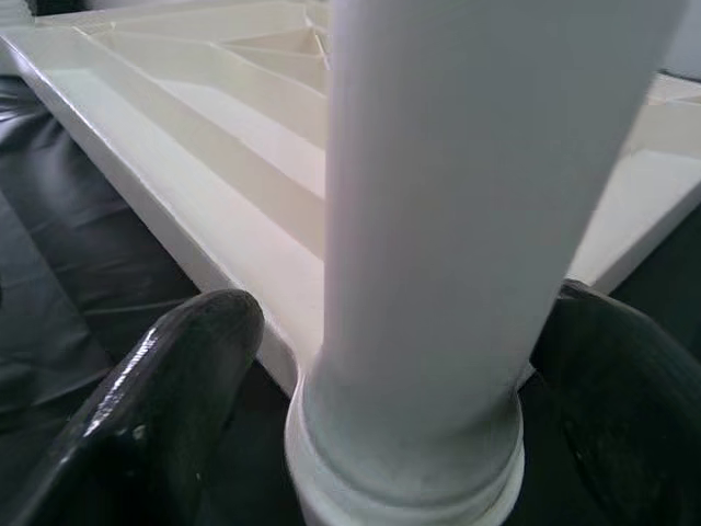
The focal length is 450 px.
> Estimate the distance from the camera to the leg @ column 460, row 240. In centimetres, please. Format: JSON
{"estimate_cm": 5.3}
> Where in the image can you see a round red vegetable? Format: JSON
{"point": null}
